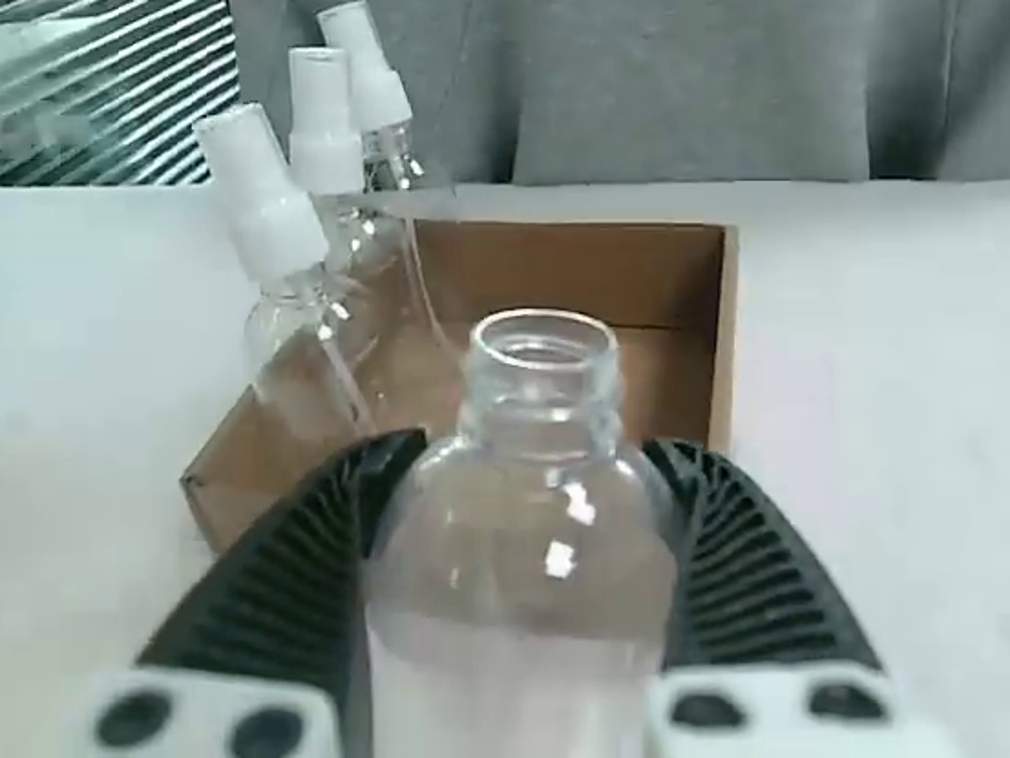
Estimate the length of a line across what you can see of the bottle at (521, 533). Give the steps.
Physical size ≈ 3.9 cm
Edge pixels: (378, 533), (673, 533)
Size in the image = 673 − 378 = 295 px
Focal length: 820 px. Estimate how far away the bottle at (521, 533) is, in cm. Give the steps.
Depth = focal length × physical size ÷ size in the image = 820 × 3.9 ÷ 295 = 10.8 cm
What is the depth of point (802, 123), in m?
0.425
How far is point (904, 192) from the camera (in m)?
0.435
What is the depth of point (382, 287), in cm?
28.8
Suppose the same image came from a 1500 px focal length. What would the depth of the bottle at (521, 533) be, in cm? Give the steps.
Depth = focal length × physical size ÷ size in the image = 1500 × 3.9 ÷ 295 = 19.8 cm
